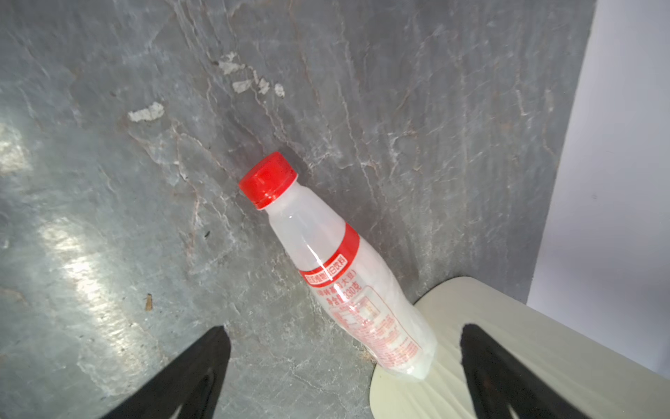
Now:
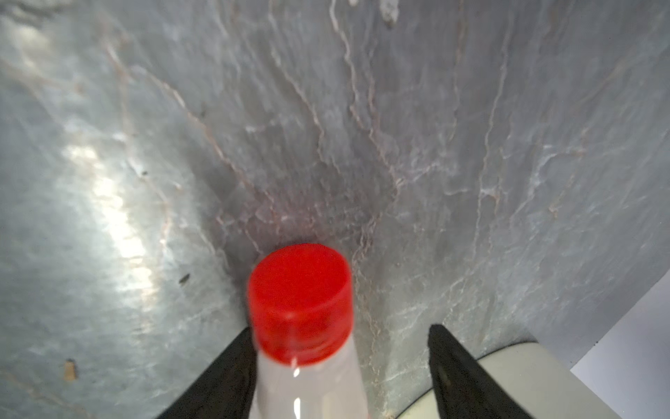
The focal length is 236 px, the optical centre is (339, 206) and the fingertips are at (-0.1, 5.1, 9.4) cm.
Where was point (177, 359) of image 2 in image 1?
[206, 294]
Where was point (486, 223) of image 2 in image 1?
[375, 183]
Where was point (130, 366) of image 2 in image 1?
[180, 300]
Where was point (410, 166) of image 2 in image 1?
[313, 156]
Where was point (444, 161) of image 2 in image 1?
[331, 150]
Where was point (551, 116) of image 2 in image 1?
[383, 118]
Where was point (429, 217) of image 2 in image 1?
[336, 183]
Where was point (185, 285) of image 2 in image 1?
[208, 238]
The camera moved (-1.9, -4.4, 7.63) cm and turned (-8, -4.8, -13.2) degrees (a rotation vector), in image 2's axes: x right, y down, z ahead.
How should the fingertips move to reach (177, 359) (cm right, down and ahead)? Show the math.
Match in image 1: (206, 294)
Lens distortion: small
With the camera's turn undone = (206, 294) rotated by (8, 4.8, 13.2) degrees = (223, 228)
Parallax in y = 228 - 359 = -131 px
Pixels from centre = 228 - 206 = 22 px
Depth = (focal length × move down - pixels from centre × move ahead) / parallax = (236 × (-4.4) - 22 × 7.63) / (-131) = (-1038.4 - 167.86) / (-131) = -1206.26 / (-131) = 9.2 cm
Right of the camera ≈ -6.4 cm
Down from the camera ≈ 5.6 cm
From the fingertips = (right, down, depth) - fingertips = (-6.4, 5.6, 9.2) - (-0.1, 5.1, 9.4) = (-6.3, 0.5, -0.2) cm
If I closed now, would that point be between the fingertips? no
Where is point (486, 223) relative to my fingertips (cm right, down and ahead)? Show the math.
Match in image 1: (375, 183)
Lens distortion: small
With the camera's turn undone = (375, 183) rotated by (8, 4.8, 13.2) degrees = (405, 160)
Parallax in x = 405 - 486 = -81 px
Pixels from centre = 405 - 339 = 66 px
Depth = (focal length × move right - pixels from centre × move ahead) / parallax = (236 × (-1.9) - 66 × 7.63) / (-81) = (-448.4 - 503.58) / (-81) = -951.98 / (-81) = 11.8 cm
Right of the camera = (x - centre x) × depth / focal length = (486 - 339) × 11.8 / 236 = 7.4 cm
Down from the camera = (y - centre y) × depth / focal length = (223 - 206) × 11.8 / 236 = 0.9 cm
From the fingertips = (right, down, depth) - fingertips = (7.4, 0.9, 11.8) - (-0.1, 5.1, 9.4) = (7.5, -4.2, 2.4) cm
If I closed now, would that point be between the fingertips? no
